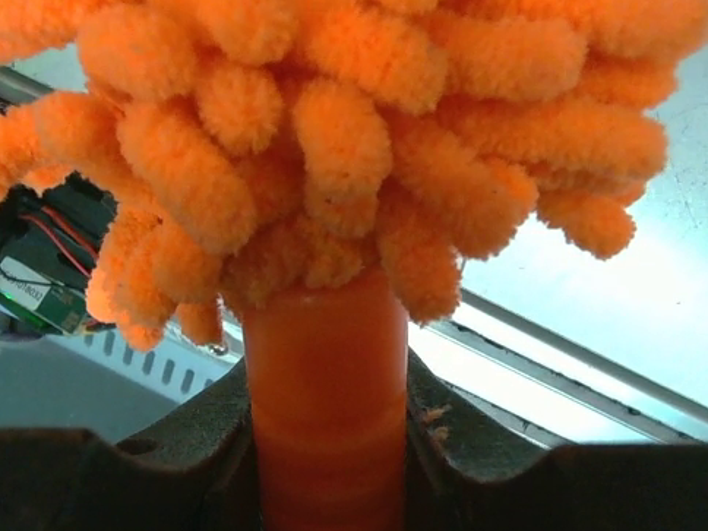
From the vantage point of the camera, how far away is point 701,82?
0.181 m

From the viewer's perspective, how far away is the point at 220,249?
0.062 metres

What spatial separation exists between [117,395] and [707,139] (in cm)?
29.2

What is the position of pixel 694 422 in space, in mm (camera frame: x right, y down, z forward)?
(141, 65, 240)

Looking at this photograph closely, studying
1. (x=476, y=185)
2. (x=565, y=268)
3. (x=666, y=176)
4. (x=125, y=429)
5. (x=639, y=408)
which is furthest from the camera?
(x=125, y=429)

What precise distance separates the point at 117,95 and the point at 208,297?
0.081 feet

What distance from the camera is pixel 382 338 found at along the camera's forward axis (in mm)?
77

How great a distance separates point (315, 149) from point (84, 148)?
2.7 centimetres

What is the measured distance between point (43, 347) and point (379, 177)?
0.299m

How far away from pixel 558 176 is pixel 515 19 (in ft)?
0.061

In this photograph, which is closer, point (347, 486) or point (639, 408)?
point (347, 486)

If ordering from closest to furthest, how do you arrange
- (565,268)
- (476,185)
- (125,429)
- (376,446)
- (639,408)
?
1. (476,185)
2. (376,446)
3. (565,268)
4. (639,408)
5. (125,429)

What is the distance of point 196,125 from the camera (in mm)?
60

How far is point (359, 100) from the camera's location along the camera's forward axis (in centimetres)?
5.9

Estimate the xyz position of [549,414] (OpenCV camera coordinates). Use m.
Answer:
(0.086, 0.065, 0.253)

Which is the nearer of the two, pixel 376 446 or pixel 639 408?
pixel 376 446

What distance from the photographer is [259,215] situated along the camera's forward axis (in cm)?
6.4

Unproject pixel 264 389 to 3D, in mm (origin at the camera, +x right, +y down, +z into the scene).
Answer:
(-13, 18, 81)

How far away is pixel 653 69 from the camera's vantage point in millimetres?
64

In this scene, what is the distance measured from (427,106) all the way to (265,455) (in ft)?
0.182

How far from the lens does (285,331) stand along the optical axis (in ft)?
0.245

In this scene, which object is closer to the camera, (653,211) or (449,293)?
(449,293)

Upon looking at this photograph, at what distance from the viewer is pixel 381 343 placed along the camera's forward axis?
78mm
